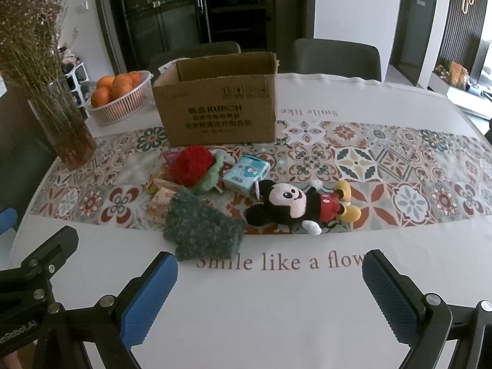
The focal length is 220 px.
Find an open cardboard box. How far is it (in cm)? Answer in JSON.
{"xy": [219, 104], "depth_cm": 38.4}
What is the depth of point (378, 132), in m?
0.49
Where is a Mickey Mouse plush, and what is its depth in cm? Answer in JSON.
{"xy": [299, 204], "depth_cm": 30.8}
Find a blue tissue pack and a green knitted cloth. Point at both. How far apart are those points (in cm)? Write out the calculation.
Blue tissue pack: at (247, 173), depth ≈ 37.0 cm
Green knitted cloth: at (202, 224), depth ≈ 31.8 cm
Offset in the image plane ≈ 9.9 cm
Depth offset = 37.0 - 31.8 = 5.2 cm
Distance = sqrt(offset in the image plane^2 + depth offset^2) = sqrt(9.9^2 + 5.2^2) = 11.2 cm
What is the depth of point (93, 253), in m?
0.30
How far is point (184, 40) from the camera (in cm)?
134.4
